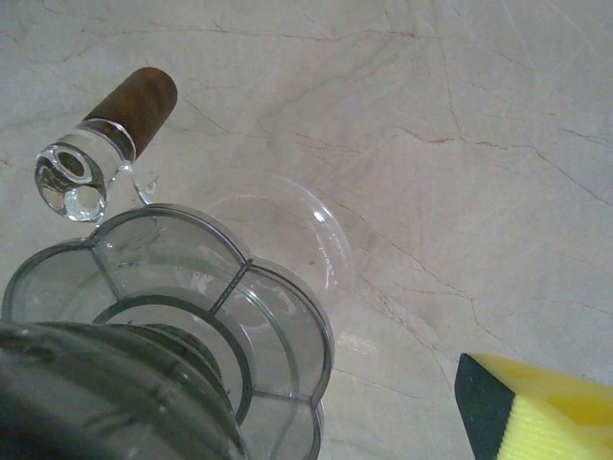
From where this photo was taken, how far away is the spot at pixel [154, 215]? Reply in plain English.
From the lens, the spot at pixel [154, 215] is about 0.095m away.

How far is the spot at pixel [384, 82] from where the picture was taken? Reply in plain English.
Relative to the camera, the spot at pixel [384, 82] sits at a depth of 0.191m.

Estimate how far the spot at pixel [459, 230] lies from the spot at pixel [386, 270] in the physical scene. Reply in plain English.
The distance separating the spot at pixel [386, 270] and the spot at pixel [459, 230] is roughly 0.045m.

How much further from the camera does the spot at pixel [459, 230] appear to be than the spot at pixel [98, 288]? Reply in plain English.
The camera's distance to the spot at pixel [459, 230] is greater than its distance to the spot at pixel [98, 288] by 0.101m.

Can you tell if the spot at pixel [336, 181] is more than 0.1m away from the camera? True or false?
true

